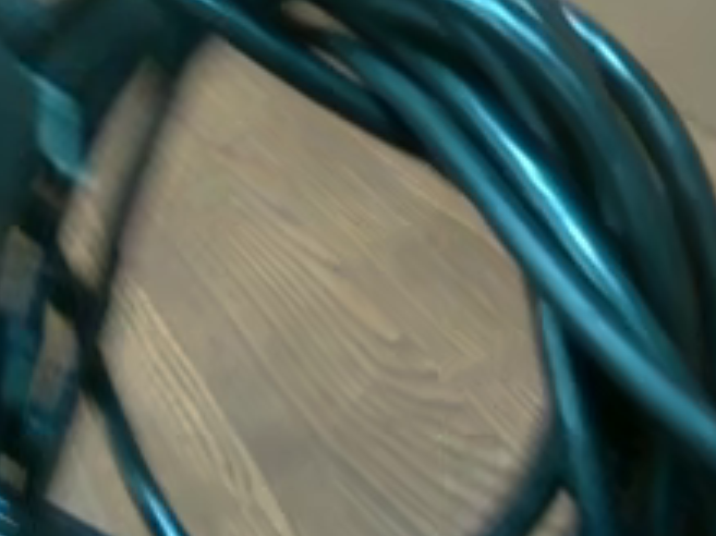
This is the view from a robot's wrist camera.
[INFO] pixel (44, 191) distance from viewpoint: 14.7 centimetres
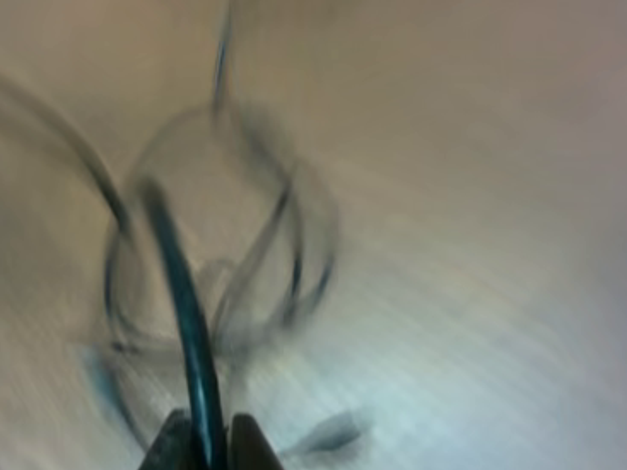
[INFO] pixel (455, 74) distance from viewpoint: 42.7 centimetres
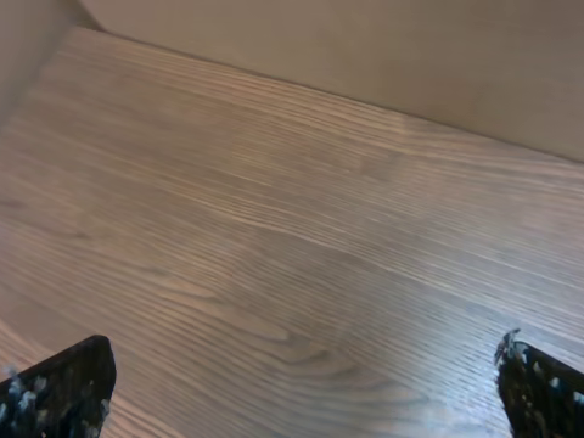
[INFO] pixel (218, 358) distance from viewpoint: 37.8 centimetres
